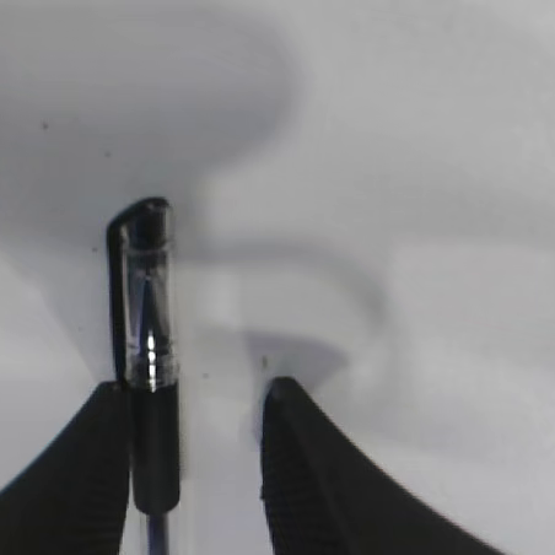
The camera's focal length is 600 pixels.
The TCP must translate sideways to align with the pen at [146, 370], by 0.9cm to the left.
